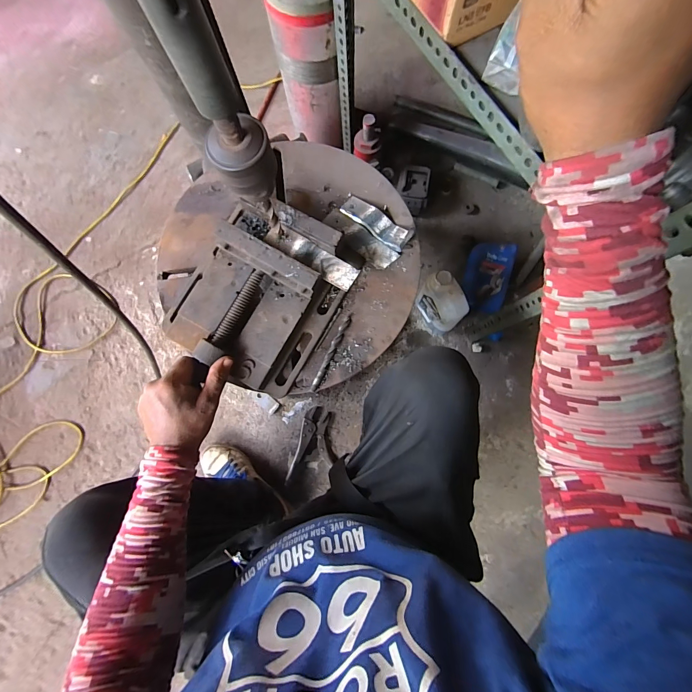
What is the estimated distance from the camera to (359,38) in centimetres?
107.0

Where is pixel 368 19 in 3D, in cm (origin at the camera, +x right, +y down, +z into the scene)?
(7.0, -101.9, 103.2)

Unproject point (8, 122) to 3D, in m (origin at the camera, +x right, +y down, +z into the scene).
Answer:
(-1.044, -0.691, 1.022)

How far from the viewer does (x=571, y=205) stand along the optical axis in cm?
17.6

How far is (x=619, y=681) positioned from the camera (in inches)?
6.31

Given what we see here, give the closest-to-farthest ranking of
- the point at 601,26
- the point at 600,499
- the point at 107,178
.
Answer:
the point at 601,26, the point at 600,499, the point at 107,178

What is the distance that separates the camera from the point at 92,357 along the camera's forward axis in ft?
2.987

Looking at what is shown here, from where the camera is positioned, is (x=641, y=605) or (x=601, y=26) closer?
(x=601, y=26)

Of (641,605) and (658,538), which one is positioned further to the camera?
(658,538)

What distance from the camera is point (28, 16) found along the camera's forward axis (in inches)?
44.50

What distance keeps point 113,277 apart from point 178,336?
677 millimetres

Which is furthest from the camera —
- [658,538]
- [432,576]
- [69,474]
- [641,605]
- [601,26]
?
[69,474]

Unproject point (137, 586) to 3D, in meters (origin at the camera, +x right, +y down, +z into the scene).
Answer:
(-0.202, 0.233, 0.321)

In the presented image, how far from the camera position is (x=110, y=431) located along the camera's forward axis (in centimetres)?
87.6

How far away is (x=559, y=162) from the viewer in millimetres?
170

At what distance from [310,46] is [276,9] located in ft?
0.257

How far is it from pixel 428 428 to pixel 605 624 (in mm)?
243

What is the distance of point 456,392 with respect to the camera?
41.4cm

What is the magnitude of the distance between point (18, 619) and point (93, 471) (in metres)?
0.397

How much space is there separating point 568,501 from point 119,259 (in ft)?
3.728

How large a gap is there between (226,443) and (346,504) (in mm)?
511

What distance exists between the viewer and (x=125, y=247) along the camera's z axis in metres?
0.955

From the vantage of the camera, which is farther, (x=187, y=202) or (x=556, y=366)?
(x=187, y=202)
